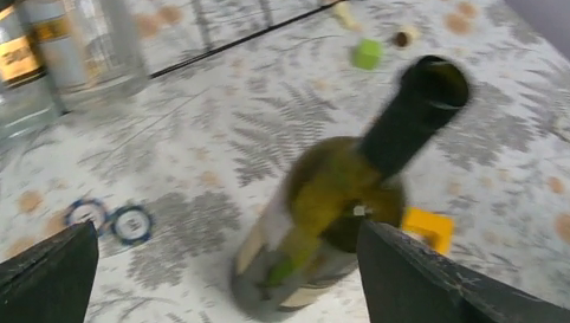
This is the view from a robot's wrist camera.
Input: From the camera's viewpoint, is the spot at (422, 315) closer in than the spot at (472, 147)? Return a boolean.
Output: true
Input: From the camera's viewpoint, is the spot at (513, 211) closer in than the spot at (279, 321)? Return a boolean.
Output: false
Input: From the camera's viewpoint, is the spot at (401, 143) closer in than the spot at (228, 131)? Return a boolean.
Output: true
